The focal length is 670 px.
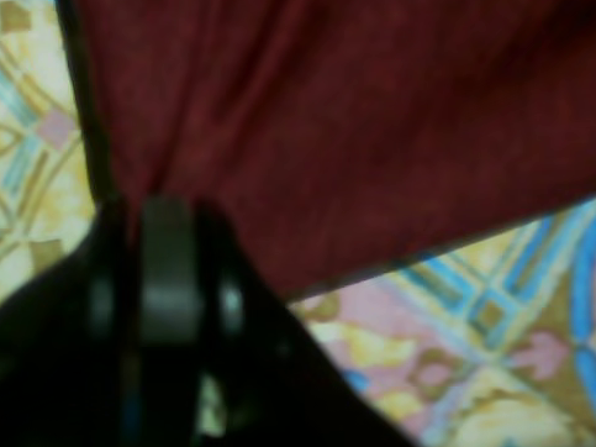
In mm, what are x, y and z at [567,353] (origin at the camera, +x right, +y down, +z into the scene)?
(59, 30, 166)

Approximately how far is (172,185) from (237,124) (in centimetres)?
2.1

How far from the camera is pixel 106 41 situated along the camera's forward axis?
143 millimetres

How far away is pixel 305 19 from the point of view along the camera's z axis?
0.16 metres

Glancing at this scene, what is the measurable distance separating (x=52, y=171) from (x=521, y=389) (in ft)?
0.38

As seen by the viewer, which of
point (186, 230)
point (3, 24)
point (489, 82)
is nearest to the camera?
point (186, 230)

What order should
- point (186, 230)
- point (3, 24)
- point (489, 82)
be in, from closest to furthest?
point (186, 230) < point (3, 24) < point (489, 82)

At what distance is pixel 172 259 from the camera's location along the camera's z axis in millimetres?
94

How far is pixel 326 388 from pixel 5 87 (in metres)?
0.10

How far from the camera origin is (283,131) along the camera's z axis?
156 mm

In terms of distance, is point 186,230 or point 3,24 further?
point 3,24

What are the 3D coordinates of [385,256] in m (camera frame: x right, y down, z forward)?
(0.019, 0.008, 0.158)

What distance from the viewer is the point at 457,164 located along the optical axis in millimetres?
165

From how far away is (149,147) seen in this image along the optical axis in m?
0.14

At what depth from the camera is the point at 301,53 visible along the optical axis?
0.518ft

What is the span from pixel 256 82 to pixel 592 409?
0.350 feet

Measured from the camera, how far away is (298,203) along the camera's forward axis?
0.511ft

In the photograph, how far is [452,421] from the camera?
0.16 m

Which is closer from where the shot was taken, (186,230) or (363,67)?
(186,230)

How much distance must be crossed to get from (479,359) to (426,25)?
0.252 ft

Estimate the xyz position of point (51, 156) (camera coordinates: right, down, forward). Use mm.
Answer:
(-54, -15, 142)
